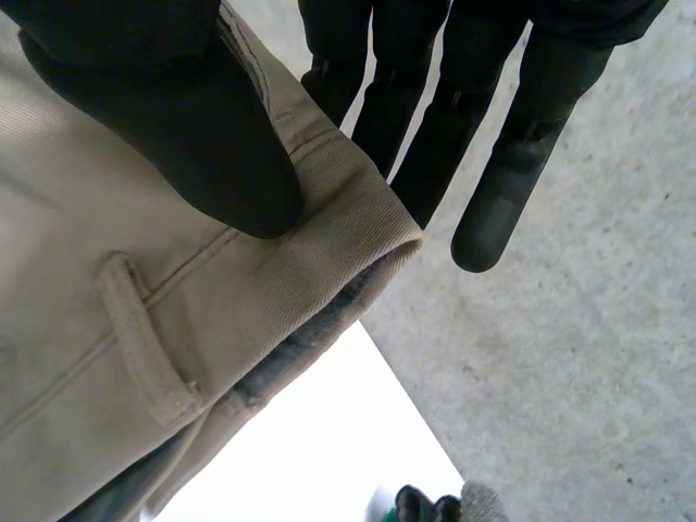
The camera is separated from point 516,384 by 0.621 m.
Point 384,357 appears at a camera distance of 0.699 m.
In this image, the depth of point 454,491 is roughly 0.626 m.
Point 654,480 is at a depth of 0.567 m.
